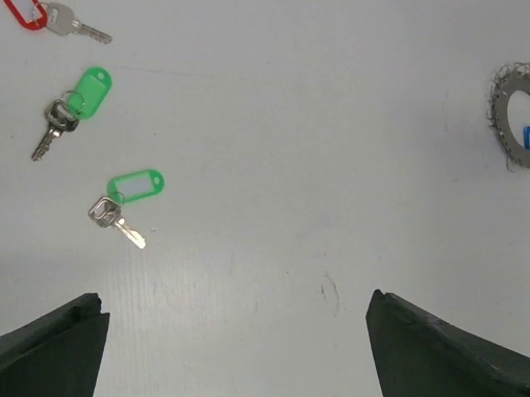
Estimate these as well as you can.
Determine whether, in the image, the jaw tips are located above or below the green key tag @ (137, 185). below
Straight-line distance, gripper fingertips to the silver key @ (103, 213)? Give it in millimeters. 254mm
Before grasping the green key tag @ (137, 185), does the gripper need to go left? yes
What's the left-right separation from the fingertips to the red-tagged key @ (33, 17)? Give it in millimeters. 167mm left
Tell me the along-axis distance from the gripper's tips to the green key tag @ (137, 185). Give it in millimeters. 205mm
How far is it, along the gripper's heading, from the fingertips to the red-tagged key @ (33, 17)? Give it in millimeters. 282mm
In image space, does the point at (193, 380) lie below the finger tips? yes
